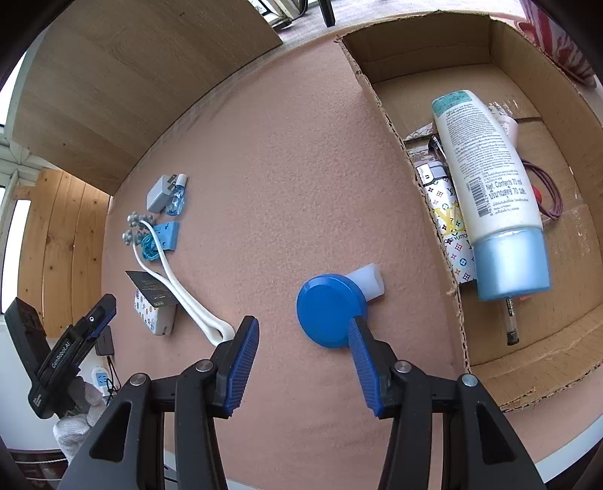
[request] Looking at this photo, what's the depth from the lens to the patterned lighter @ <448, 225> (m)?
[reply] About 0.117 m.
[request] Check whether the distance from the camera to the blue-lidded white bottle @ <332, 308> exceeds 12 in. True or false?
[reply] False.
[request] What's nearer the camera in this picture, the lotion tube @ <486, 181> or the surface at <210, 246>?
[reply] The lotion tube @ <486, 181>.
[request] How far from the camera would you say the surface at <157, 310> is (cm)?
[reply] About 22.0 cm.
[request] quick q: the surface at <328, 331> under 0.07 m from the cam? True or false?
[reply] False.
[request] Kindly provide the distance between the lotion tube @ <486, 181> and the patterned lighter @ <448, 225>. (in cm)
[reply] About 3.9 cm.
